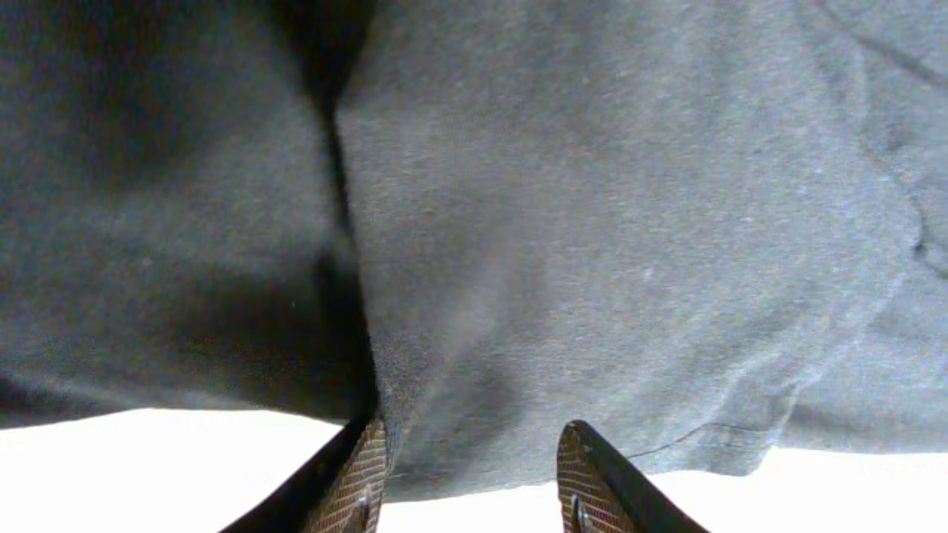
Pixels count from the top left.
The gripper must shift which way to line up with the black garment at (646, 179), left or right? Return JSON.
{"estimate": "right"}
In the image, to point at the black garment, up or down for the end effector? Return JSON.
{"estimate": "up"}
